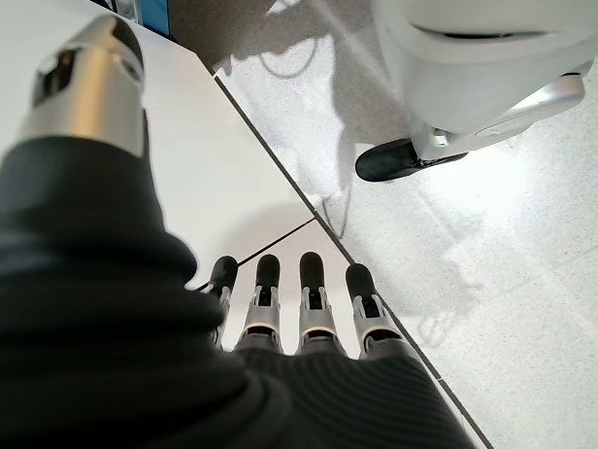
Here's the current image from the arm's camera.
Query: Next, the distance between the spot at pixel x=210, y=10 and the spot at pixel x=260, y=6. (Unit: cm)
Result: 11.4
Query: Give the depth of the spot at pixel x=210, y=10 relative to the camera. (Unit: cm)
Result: 60.5
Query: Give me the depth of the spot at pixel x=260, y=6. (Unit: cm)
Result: 57.6
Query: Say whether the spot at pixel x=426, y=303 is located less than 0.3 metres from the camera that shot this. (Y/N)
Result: N
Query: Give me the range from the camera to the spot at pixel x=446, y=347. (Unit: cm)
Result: 59.4
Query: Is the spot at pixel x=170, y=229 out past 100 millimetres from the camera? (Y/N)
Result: Y
